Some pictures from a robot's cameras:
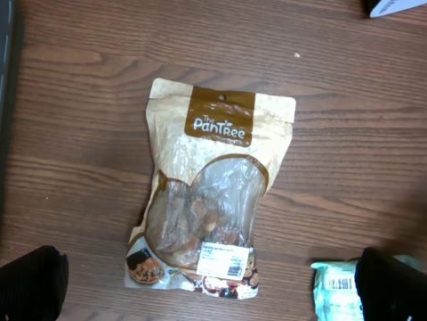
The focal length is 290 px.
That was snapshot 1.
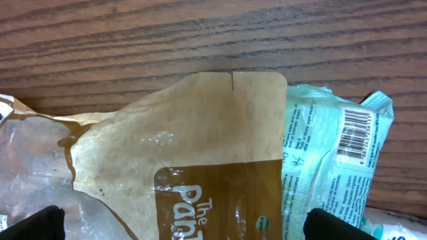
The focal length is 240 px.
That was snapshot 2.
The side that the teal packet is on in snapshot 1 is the right.
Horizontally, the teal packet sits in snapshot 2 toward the right.
